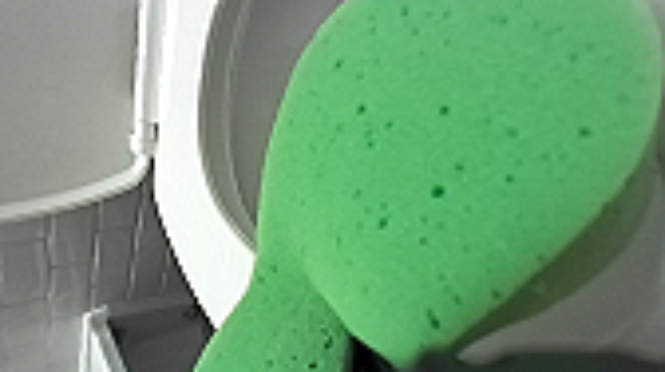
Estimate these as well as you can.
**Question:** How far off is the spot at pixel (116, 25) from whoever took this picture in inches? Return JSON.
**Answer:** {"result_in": 15.0}

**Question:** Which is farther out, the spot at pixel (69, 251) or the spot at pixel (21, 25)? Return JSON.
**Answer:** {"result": "spot at pixel (69, 251)"}

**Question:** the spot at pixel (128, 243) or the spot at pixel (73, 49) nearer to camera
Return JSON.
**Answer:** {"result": "spot at pixel (73, 49)"}

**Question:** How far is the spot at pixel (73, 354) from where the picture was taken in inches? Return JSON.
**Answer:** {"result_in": 34.3}

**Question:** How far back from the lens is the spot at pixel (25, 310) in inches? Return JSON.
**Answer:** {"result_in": 28.9}

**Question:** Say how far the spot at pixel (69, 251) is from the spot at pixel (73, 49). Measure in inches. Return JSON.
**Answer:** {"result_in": 20.6}

